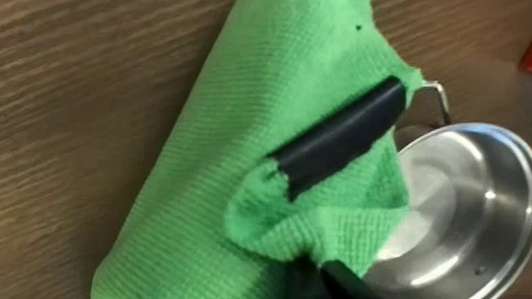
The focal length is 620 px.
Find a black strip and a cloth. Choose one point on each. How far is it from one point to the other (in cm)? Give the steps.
Black strip: pixel (339, 136), depth ≈ 16.7 cm
Cloth: pixel (209, 208), depth ≈ 17.3 cm
Offset in the image plane ≈ 4.0 cm
Depth offset = 17.3 - 16.7 = 0.6 cm
Total distance = sqrt(offset in the image plane^2 + depth offset^2) = sqrt(4.0^2 + 0.6^2) = 4.0 cm
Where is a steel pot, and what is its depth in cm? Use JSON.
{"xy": [474, 217], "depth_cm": 30.0}
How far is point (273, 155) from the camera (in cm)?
16.6
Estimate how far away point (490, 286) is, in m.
0.296
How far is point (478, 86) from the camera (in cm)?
28.5
